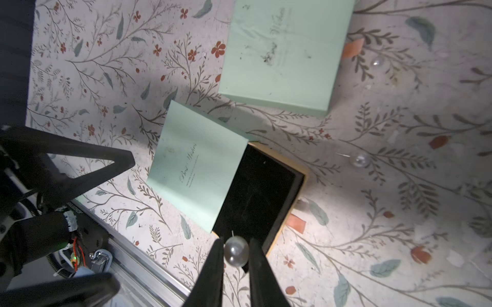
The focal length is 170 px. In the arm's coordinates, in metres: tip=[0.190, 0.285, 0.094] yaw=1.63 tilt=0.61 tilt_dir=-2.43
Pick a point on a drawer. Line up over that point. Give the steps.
Drawer: at (258, 196)
Where the gripper would land: (239, 248)
Offset right in the image ~ -0.004 m
Offset up in the image ~ 0.016 m
Image right, in the arm's axes = (cos(yaw), sin(yaw)) = (cos(1.63), sin(1.63)) = (-0.059, 0.998)
Image up, in the arm's axes = (-sin(yaw), cos(yaw)) = (-0.998, -0.059)
Move = offset right * image right + offset up * image up = -0.004 * (-0.059, 0.998) + 0.016 * (-0.998, -0.059) = (-0.016, -0.005) m
Target = tip + move = (0.190, 0.285) + (-0.016, -0.005) = (0.174, 0.280) m
Distance to move = sqrt((-0.016)**2 + (-0.005)**2) = 0.017 m
Lined up to begin with (within 0.02 m)? 0.017 < 0.02, so yes
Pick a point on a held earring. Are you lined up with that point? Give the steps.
Held earring: at (236, 252)
Where the gripper would land: (239, 248)
Offset right in the image ~ 0.002 m
Offset up in the image ~ 0.005 m, ignoring height (the point only appears below the landing spot because of the viewpoint)
Image right, in the arm's axes = (cos(yaw), sin(yaw)) = (cos(1.63), sin(1.63)) = (-0.059, 0.998)
Image up, in the arm's axes = (-sin(yaw), cos(yaw)) = (-0.998, -0.059)
Move = offset right * image right + offset up * image up = 0.002 * (-0.059, 0.998) + 0.005 * (-0.998, -0.059) = (-0.005, 0.002) m
Target = tip + move = (0.190, 0.285) + (-0.005, 0.002) = (0.185, 0.287) m
Distance to move = sqrt((-0.005)**2 + 0.002**2) = 0.005 m
Lined up (within 0.02 m)? 0.005 < 0.02, so yes
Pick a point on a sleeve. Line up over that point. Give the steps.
Sleeve: at (196, 164)
Where the gripper would land: (239, 248)
Offset right in the image ~ -0.066 m
Offset up in the image ~ 0.039 m
Image right, in the arm's axes = (cos(yaw), sin(yaw)) = (cos(1.63), sin(1.63)) = (-0.059, 0.998)
Image up, in the arm's axes = (-sin(yaw), cos(yaw)) = (-0.998, -0.059)
Move = offset right * image right + offset up * image up = -0.066 * (-0.059, 0.998) + 0.039 * (-0.998, -0.059) = (-0.035, -0.068) m
Target = tip + move = (0.190, 0.285) + (-0.035, -0.068) = (0.155, 0.217) m
Distance to move = sqrt((-0.035)**2 + (-0.068)**2) = 0.076 m
Lined up to begin with (within 0.02 m)? 0.076 >= 0.02, so no
